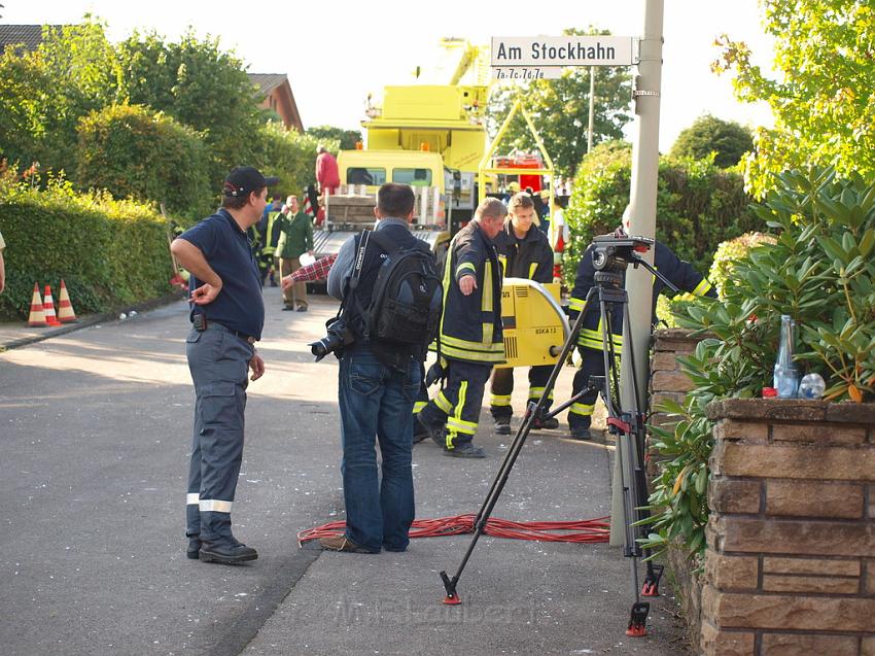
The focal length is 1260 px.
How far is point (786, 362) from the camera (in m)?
4.328
